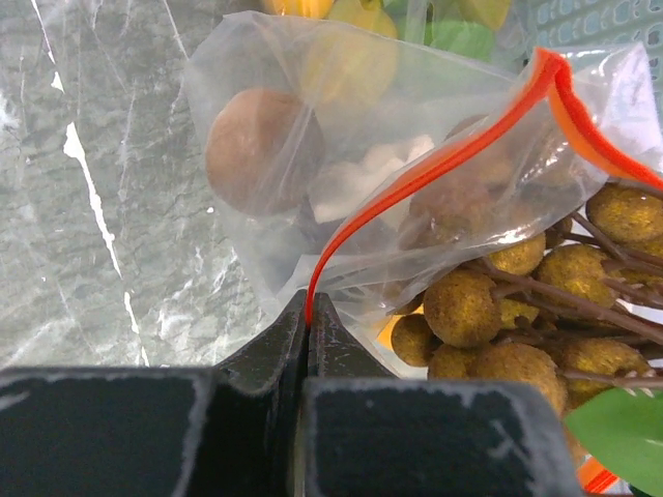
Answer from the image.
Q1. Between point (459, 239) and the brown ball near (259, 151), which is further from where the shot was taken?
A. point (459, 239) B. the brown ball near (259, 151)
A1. B

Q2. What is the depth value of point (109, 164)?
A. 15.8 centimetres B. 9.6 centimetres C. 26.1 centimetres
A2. C

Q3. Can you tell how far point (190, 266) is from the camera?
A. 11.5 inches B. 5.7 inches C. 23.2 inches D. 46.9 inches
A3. A

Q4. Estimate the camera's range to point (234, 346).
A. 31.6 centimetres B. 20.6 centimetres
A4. A

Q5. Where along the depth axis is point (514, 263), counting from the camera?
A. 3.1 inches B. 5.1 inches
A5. B

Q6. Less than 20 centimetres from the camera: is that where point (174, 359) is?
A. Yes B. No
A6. B

